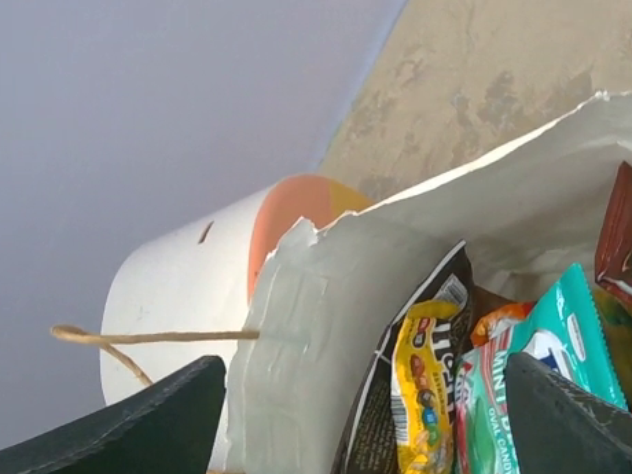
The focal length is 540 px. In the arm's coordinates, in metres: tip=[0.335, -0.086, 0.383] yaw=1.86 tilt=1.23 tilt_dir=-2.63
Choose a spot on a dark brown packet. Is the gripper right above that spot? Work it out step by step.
Dark brown packet: pixel (366, 458)
Where the gripper would land: (611, 428)
Gap right in the image ≈ -0.100 m
Gap up in the image ≈ -0.024 m
Image right, in the arm's axes = (cos(yaw), sin(yaw)) = (cos(1.86), sin(1.86)) = (-0.285, 0.958)
Image up, in the arm's axes = (-sin(yaw), cos(yaw)) = (-0.958, -0.285)
Move = gap right * image right + gap up * image up = -0.100 * (-0.285, 0.958) + (-0.024) * (-0.958, -0.285) = (0.051, -0.089) m
New position = tip + move = (0.335, -0.086) + (0.051, -0.089) = (0.386, -0.175) m
Length of the move = sqrt(0.051^2 + (-0.089)^2) = 0.103 m
Lined up (within 0.02 m)? 0.103 >= 0.02, so no
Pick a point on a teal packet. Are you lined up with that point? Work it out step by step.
Teal packet: pixel (561, 333)
Where the gripper would land: (611, 428)
Gap right in the image ≈ 0.021 m, after correcting for the viewing angle (in raw pixels, the point is left of the landing spot)
Gap up in the image ≈ 0.035 m
Image right, in the arm's axes = (cos(yaw), sin(yaw)) = (cos(1.86), sin(1.86)) = (-0.285, 0.958)
Image up, in the arm's axes = (-sin(yaw), cos(yaw)) = (-0.958, -0.285)
Move = gap right * image right + gap up * image up = 0.021 * (-0.285, 0.958) + 0.035 * (-0.958, -0.285) = (-0.040, 0.010) m
New position = tip + move = (0.335, -0.086) + (-0.040, 0.010) = (0.295, -0.076) m
Length of the move = sqrt((-0.040)^2 + 0.010^2) = 0.041 m
Lined up (within 0.02 m)? 0.041 >= 0.02, so no
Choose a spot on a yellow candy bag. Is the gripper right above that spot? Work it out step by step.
Yellow candy bag: pixel (423, 357)
Where the gripper would land: (611, 428)
Gap right in the image ≈ -0.072 m
Gap up in the image ≈ 0.036 m
Image right, in the arm's axes = (cos(yaw), sin(yaw)) = (cos(1.86), sin(1.86)) = (-0.285, 0.958)
Image up, in the arm's axes = (-sin(yaw), cos(yaw)) = (-0.958, -0.285)
Move = gap right * image right + gap up * image up = -0.072 * (-0.285, 0.958) + 0.036 * (-0.958, -0.285) = (-0.014, -0.079) m
New position = tip + move = (0.335, -0.086) + (-0.014, -0.079) = (0.321, -0.165) m
Length of the move = sqrt((-0.014)^2 + (-0.079)^2) = 0.080 m
Lined up (within 0.02 m)? 0.080 >= 0.02, so no
